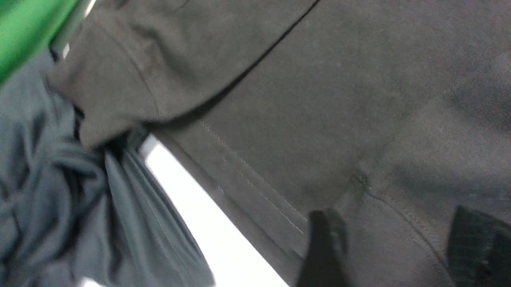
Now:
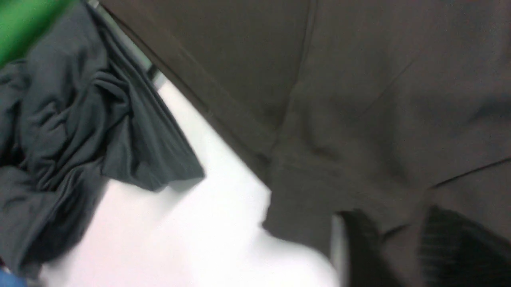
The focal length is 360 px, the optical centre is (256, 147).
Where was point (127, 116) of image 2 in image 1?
[104, 196]
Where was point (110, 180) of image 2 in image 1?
[86, 279]
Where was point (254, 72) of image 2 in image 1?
[280, 132]
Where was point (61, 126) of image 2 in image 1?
[11, 219]
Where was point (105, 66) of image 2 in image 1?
[70, 133]
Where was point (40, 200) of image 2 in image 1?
out of view
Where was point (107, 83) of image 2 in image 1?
[72, 160]
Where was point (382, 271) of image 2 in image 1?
on the gripper
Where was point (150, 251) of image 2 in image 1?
out of view
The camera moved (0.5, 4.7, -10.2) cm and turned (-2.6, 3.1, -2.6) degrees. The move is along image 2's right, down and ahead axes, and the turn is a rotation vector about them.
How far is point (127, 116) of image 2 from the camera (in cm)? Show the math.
Same point in image 1: (104, 196)
Lens distortion: small
Without the rotation = (104, 196) rotated by (2.6, -3.1, 2.6) degrees = (80, 173)
Shift in y = 173 − 116 = 57 px
Pixels from centre = 173 − 147 = 26 px
Depth = (focal length × move down − pixels from centre × move ahead) / shift = (360 × 4.7 − 26 × (-10.2)) / 57 = (1692 − (-265.2)) / 57 = 1957.2 / 57 = 34.3 cm
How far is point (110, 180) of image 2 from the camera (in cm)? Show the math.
Same point in image 1: (86, 279)
Lens distortion: small
Without the rotation = (86, 279) rotated by (2.6, -3.1, 2.6) degrees = (59, 256)
Shift in y = 256 − 180 = 76 px
Pixels from centre = 256 − 147 = 109 px
Depth = (focal length × move down − pixels from centre × move ahead) / shift = (360 × 4.7 − 109 × (-10.2)) / 76 = (1692 − (-1111.8)) / 76 = 2803.8 / 76 = 36.9 cm
